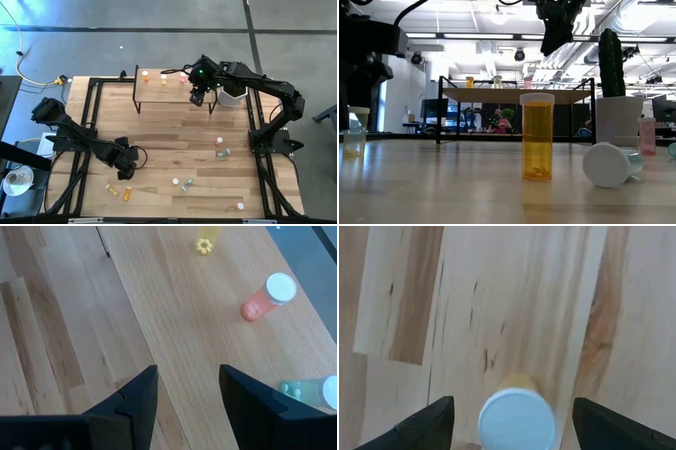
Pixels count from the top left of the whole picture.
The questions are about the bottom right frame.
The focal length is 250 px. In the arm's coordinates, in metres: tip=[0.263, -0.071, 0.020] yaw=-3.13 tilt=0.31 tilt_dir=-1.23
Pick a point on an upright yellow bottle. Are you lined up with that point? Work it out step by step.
Upright yellow bottle: pixel (516, 427)
Where the gripper would land: (518, 409)
Gap right in the image ≈ 0.000 m
Gap up in the image ≈ 0.002 m
Image right, in the arm's axes = (cos(yaw), sin(yaw)) = (cos(-3.13), sin(-3.13)) = (-1.000, -0.012)
Image up, in the arm's axes = (-sin(yaw), cos(yaw)) = (0.012, -1.000)
Move = gap right × image right + gap up × image up = 0.000 × (-1.000, -0.012) + 0.002 × (0.012, -1.000) = (0.000, -0.002) m
New position = tip + move = (0.263, -0.071) + (0.000, -0.002) = (0.263, -0.073) m
Length of the move = √(0.000² + (-0.002)²) = 0.002 m
Lined up (within 0.02 m)? 0.002 < 0.02, so yes
